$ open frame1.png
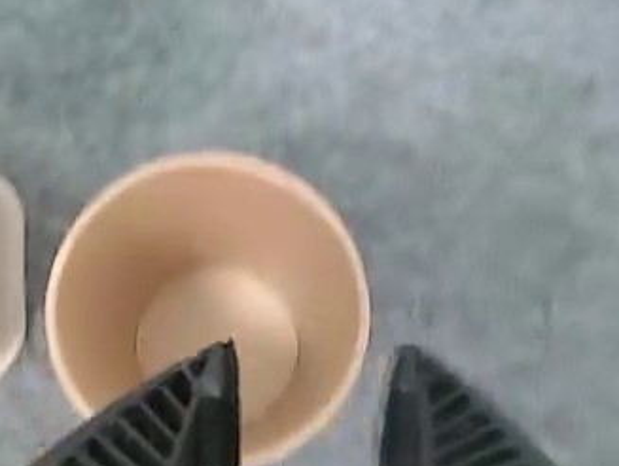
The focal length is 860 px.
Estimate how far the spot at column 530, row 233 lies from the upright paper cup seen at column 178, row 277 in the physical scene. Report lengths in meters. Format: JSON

{"answer_m": 0.121}

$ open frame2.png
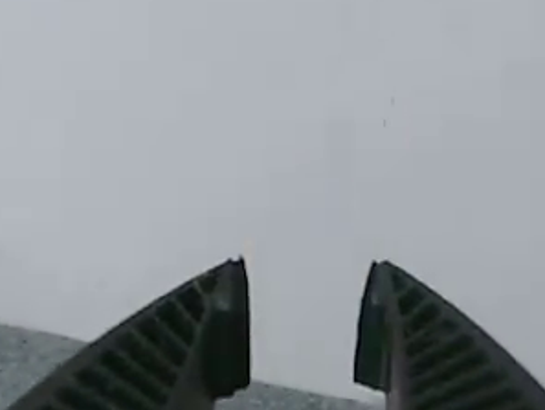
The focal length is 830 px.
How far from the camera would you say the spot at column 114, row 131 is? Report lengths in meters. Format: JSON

{"answer_m": 0.474}

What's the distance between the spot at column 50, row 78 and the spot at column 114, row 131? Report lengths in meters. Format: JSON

{"answer_m": 0.047}

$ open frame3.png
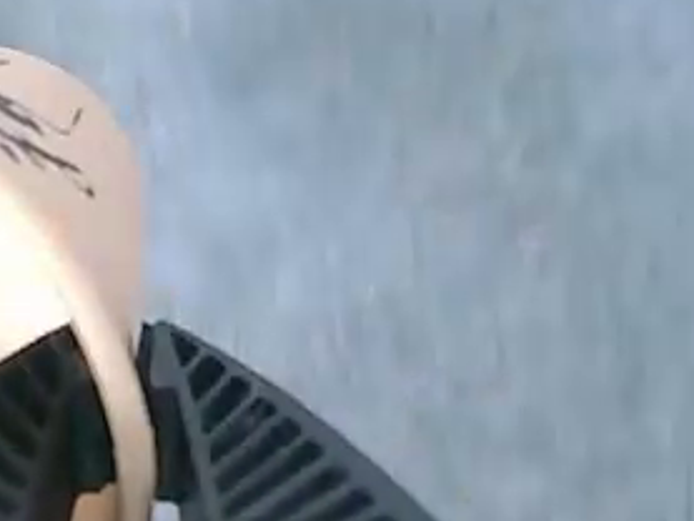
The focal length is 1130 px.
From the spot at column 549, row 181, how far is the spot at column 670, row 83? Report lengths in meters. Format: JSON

{"answer_m": 0.046}

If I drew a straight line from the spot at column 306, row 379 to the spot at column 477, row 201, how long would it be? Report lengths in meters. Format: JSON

{"answer_m": 0.071}

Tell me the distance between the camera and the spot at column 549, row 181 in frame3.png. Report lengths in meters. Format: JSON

{"answer_m": 0.339}

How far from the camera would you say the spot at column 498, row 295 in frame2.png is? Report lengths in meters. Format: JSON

{"answer_m": 0.436}

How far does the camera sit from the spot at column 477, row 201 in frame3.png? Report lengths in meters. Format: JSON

{"answer_m": 0.337}

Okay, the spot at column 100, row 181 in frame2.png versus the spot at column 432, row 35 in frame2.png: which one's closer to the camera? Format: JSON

{"answer": "spot at column 432, row 35 in frame2.png"}

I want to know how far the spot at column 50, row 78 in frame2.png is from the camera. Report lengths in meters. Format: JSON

{"answer_m": 0.470}

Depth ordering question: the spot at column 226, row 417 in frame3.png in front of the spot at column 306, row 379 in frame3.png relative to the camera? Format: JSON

{"answer": true}

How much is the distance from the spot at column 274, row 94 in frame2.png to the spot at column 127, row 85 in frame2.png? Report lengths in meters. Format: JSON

{"answer_m": 0.086}

